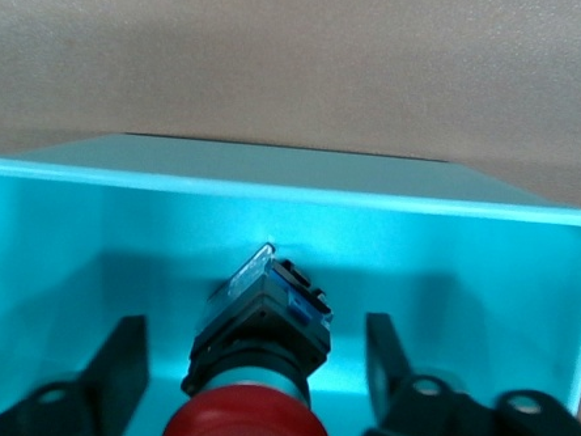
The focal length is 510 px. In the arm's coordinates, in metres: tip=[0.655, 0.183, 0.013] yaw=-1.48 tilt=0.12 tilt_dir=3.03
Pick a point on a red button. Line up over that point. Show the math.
Red button: at (247, 424)
Where the gripper would land: (262, 303)
Gap right in the image ≈ 0.004 m
Gap up in the image ≈ 0.018 m, ignoring height (the point only appears below the landing spot because of the viewpoint)
Image right, in the arm's axes = (cos(yaw), sin(yaw)) = (cos(-1.48), sin(-1.48)) = (0.091, -0.996)
Image up, in the arm's axes = (-sin(yaw), cos(yaw)) = (0.996, 0.091)
Move = gap right · image right + gap up · image up = 0.004 · (0.091, -0.996) + 0.018 · (0.996, 0.091) = (0.018, -0.002) m
New position = tip + move = (0.655, 0.183) + (0.018, -0.002) = (0.673, 0.181) m
Length of the move = √(0.018² + (-0.002)²) = 0.018 m
Lined up to begin with (within 0.02 m)? 0.018 < 0.02, so yes
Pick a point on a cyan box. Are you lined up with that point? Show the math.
Cyan box: at (261, 185)
Where the gripper would land: (262, 303)
Gap right in the image ≈ 0.007 m
Gap up in the image ≈ 0.065 m
Image right, in the arm's axes = (cos(yaw), sin(yaw)) = (cos(-1.48), sin(-1.48)) = (0.091, -0.996)
Image up, in the arm's axes = (-sin(yaw), cos(yaw)) = (0.996, 0.091)
Move = gap right · image right + gap up · image up = 0.007 · (0.091, -0.996) + 0.065 · (0.996, 0.091) = (0.065, -0.001) m
New position = tip + move = (0.655, 0.183) + (0.065, -0.001) = (0.720, 0.182) m
Length of the move = √(0.065² + (-0.001)²) = 0.065 m
Lined up (within 0.02 m)? 0.065 ≥ 0.02, so no
